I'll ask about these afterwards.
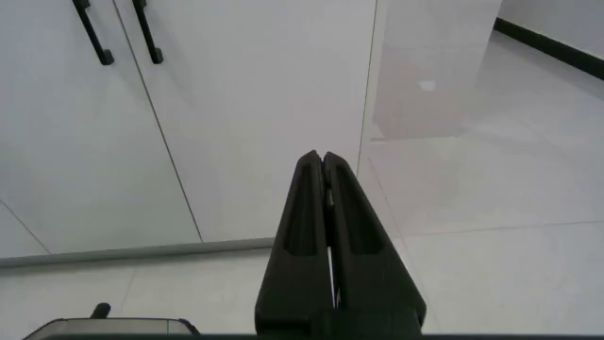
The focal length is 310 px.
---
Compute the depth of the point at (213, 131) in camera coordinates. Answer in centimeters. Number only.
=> 58.8
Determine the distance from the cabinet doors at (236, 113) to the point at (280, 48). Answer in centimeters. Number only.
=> 14.5
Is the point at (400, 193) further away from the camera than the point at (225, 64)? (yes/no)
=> yes
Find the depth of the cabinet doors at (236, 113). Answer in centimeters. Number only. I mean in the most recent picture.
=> 56.7
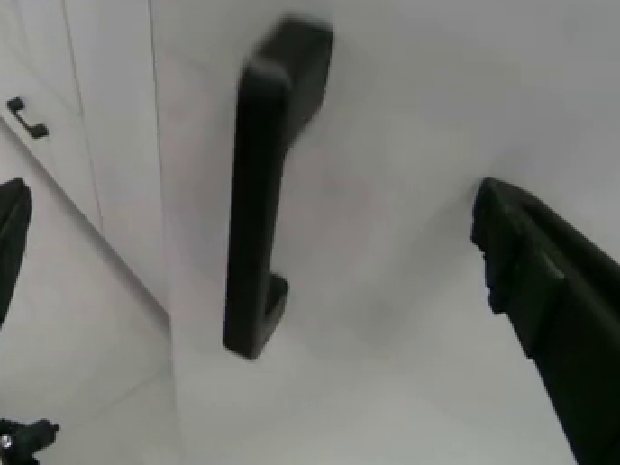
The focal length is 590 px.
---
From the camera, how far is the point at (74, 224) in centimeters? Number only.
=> 94.3
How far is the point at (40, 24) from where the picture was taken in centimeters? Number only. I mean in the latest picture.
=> 62.4
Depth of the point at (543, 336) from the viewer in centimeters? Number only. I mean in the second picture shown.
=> 10.7
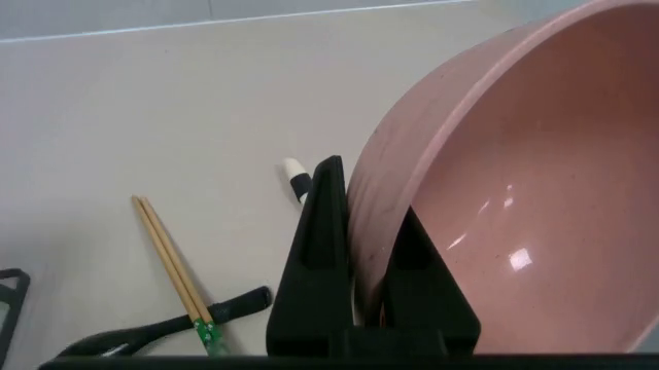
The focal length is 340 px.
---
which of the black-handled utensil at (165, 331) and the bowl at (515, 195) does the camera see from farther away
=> black-handled utensil
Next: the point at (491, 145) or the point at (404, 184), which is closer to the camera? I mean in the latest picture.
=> point at (404, 184)
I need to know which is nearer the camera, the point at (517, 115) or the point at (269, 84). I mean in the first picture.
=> point at (269, 84)
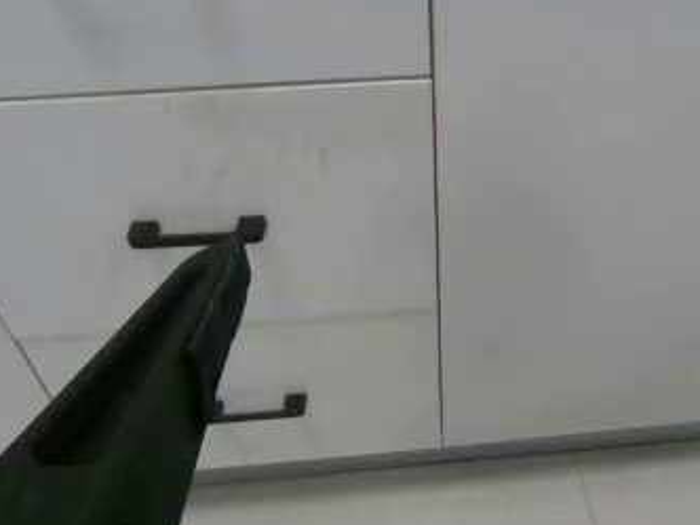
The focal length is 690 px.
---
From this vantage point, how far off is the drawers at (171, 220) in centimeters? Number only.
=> 57.1
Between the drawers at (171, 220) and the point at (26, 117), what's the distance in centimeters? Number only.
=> 11.7
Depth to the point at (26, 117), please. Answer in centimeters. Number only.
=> 52.3
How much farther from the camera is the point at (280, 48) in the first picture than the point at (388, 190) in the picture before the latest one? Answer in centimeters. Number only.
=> 41.9
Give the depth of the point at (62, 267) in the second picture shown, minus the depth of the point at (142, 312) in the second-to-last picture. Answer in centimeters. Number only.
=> 60.7
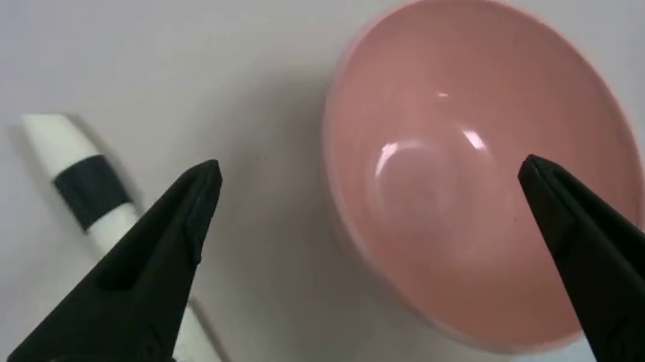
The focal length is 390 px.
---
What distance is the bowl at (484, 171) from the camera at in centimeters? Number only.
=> 22.6
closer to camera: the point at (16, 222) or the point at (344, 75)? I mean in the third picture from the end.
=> point at (16, 222)
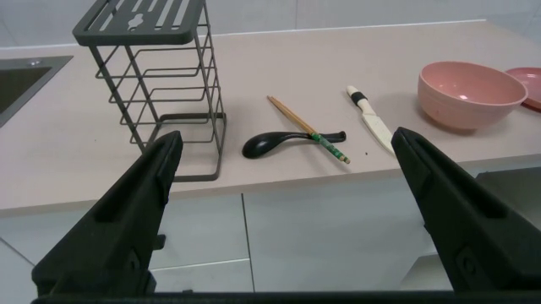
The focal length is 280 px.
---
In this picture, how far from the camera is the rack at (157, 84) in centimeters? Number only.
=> 58.8
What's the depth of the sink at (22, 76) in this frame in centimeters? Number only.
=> 65.1
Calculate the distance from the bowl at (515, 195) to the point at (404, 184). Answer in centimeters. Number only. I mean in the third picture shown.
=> 10.3
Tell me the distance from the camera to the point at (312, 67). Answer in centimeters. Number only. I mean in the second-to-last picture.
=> 24.0
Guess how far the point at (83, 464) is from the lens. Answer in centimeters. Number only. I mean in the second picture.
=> 70.9
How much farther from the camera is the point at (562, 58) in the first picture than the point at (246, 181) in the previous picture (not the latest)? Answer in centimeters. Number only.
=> 142.5
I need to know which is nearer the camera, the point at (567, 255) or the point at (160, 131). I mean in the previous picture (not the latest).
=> point at (567, 255)
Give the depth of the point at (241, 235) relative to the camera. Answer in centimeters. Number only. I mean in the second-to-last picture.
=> 20.3
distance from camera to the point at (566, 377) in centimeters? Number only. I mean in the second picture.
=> 10.0
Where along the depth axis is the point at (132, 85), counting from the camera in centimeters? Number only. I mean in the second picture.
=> 51.8
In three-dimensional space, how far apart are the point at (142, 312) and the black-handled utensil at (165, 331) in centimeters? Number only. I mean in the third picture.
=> 3.8
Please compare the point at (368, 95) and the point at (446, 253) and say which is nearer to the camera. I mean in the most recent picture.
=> point at (446, 253)
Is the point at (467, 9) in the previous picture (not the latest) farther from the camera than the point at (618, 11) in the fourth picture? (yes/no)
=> no
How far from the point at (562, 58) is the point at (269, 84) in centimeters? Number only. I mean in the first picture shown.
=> 189.9
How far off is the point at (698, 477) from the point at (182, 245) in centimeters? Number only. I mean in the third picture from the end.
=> 66.2
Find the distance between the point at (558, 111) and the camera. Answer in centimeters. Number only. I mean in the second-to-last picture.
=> 19.5
